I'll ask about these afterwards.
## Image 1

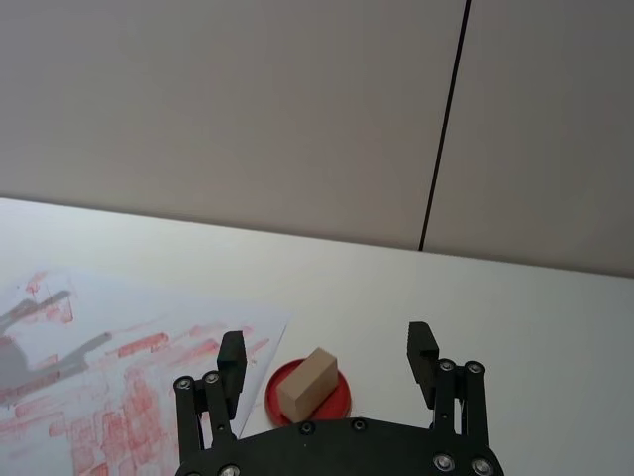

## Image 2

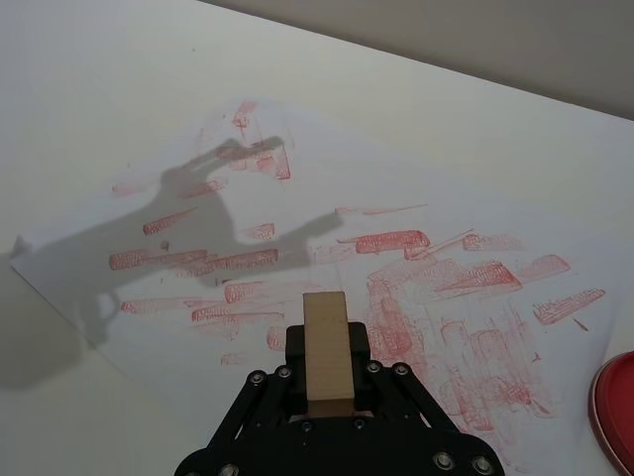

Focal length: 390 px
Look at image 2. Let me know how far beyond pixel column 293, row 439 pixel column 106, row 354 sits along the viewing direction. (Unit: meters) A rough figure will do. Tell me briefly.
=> It's 0.13 m deeper.
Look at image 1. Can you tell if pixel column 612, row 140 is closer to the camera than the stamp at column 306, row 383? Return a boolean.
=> false
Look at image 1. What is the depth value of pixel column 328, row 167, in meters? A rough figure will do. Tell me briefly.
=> 0.43 m or so.
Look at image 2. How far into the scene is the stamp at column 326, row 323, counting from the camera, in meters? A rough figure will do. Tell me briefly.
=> It's roughly 0.16 m from the lens.
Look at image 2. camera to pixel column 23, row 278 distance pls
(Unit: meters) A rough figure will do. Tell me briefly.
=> I'd estimate 0.28 m.
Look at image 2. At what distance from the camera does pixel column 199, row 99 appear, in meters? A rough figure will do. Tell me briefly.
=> That's 0.34 m.
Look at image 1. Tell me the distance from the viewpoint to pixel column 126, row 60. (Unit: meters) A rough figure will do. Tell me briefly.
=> Somewhere near 0.42 m.
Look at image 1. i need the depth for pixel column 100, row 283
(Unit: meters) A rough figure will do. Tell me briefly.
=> That's 0.42 m.
